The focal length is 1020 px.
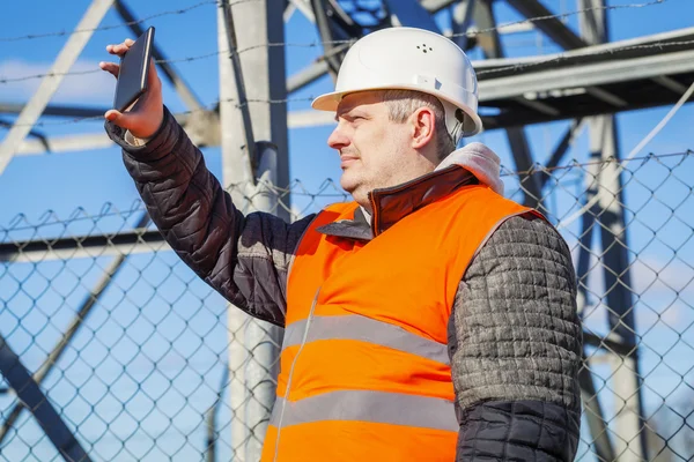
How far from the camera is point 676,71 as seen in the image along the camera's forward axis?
6.41 meters

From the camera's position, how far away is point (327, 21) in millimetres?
7535

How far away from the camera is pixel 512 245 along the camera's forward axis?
2.12 meters

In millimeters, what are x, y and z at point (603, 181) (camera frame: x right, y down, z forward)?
(1874, -360, 7480)

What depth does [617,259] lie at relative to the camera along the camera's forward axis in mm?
8359

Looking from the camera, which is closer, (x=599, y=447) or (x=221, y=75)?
(x=221, y=75)

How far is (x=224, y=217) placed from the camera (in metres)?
2.79

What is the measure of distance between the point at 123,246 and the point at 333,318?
9.48 feet

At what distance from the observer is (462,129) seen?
274 cm

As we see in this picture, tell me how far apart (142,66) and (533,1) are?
21.3 feet

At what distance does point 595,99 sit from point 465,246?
5.78m

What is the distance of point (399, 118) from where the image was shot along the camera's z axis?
2.52 metres

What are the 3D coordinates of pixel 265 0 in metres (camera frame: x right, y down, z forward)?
(-0.37, -1.05, 4.64)

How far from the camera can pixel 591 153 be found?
913 centimetres

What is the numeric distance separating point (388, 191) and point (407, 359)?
0.41 metres

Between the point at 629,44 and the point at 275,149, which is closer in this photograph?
the point at 275,149

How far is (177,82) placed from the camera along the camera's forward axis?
775cm

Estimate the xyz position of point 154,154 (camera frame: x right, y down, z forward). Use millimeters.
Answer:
(-490, -196, 2604)

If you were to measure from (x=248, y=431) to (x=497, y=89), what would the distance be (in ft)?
12.7

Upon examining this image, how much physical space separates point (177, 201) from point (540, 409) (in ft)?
3.82

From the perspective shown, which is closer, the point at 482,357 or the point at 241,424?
the point at 482,357

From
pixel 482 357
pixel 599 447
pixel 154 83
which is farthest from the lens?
pixel 599 447

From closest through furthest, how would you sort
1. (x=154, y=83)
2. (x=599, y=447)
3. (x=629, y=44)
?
(x=154, y=83) < (x=629, y=44) < (x=599, y=447)
